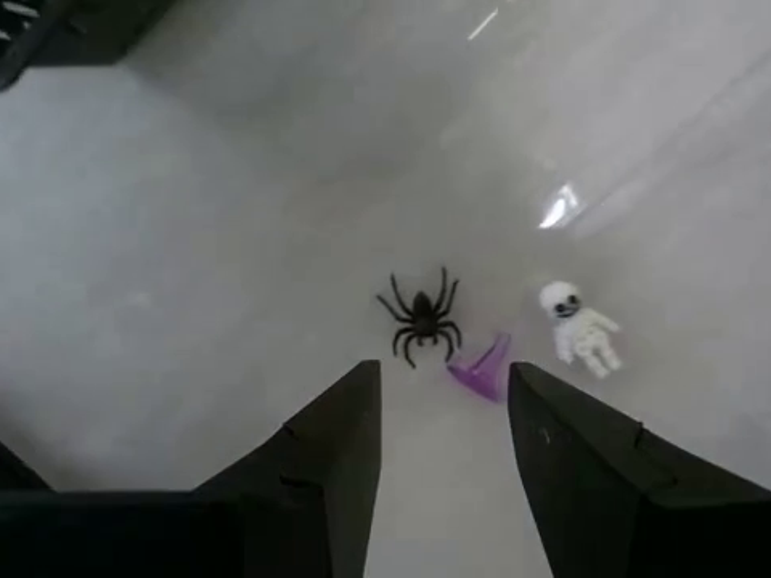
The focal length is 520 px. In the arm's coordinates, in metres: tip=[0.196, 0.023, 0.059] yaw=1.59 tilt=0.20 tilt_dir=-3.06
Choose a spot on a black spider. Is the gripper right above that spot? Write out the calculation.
Black spider: pixel (421, 315)
Where the gripper would land: (432, 319)
Error right in the picture ≈ -0.004 m
Error up in the picture ≈ 0.002 m
Picture right, in the arm's axes = (cos(yaw), sin(yaw)) = (cos(1.59), sin(1.59)) = (-0.019, 1.000)
Picture up, in the arm's axes = (-sin(yaw), cos(yaw)) = (-1.000, -0.019)
Move = error right · picture right + error up · picture up = -0.004 · (-0.019, 1.000) + 0.002 · (-1.000, -0.019) = (-0.002, -0.004) m
Goal = tip + move = (0.196, 0.023) + (-0.002, -0.004) = (0.194, 0.019) m
Length of the move = √((-0.002)² + (-0.004)²) = 0.004 m
Lined up (within 0.02 m)? 0.004 < 0.02, so yes
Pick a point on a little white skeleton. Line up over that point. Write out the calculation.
Little white skeleton: pixel (579, 326)
Where the gripper would land: (432, 319)
Error right in the picture ≈ 0.047 m
Error up in the picture ≈ -0.001 m
Picture right, in the arm's axes = (cos(yaw), sin(yaw)) = (cos(1.59), sin(1.59)) = (-0.019, 1.000)
Picture up, in the arm's axes = (-sin(yaw), cos(yaw)) = (-1.000, -0.019)
Move = error right · picture right + error up · picture up = 0.047 · (-0.019, 1.000) + (-0.001) · (-1.000, -0.019) = (0.000, 0.047) m
Goal = tip + move = (0.196, 0.023) + (0.000, 0.047) = (0.196, 0.070) m
Length of the move = √(0.000² + 0.047²) = 0.047 m
Already lined up (within 0.02 m)? 0.047 ≥ 0.02, so no
